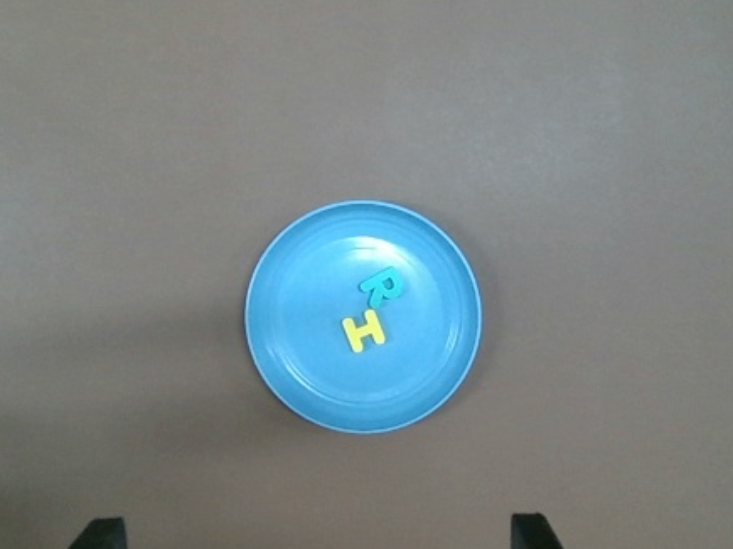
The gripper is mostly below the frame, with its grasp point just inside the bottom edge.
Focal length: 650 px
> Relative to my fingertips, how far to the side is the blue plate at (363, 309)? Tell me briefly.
About 1.4 cm to the right.
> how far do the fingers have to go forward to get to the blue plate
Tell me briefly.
40.0 cm in the pointing direction.
